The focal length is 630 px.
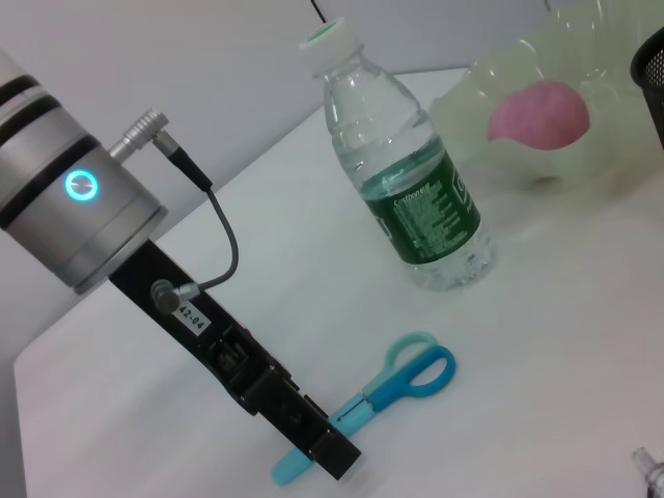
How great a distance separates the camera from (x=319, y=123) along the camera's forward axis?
859 millimetres

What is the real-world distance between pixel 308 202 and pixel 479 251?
29.4cm

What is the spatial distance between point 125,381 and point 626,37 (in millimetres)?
506

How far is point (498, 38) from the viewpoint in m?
0.653

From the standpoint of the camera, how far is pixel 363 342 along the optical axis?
16.50 inches

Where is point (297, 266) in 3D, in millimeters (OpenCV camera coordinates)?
(-37, 14, 559)

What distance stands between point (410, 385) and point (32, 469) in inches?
14.27

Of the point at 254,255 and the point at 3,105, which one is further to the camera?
the point at 254,255

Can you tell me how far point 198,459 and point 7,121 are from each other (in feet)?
0.838

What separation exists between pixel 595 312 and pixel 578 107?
16.2cm

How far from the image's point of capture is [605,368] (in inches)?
11.82

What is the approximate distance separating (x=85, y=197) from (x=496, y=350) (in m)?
0.223

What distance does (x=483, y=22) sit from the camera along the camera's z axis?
651 millimetres

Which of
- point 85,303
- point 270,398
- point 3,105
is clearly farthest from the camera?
point 85,303

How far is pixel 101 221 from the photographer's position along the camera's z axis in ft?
0.865

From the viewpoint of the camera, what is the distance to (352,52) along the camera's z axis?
343 millimetres

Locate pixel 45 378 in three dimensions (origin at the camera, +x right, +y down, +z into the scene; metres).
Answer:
(-0.314, 0.136, 0.678)

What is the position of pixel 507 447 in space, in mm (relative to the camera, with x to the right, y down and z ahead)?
(79, 92, 295)

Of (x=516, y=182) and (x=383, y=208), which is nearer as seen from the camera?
(x=383, y=208)

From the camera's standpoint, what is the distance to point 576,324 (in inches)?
13.05

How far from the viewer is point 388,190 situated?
36.9 cm

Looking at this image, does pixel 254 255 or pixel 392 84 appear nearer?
pixel 392 84

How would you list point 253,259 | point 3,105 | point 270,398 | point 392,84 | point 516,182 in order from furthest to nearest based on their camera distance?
point 253,259, point 516,182, point 392,84, point 270,398, point 3,105
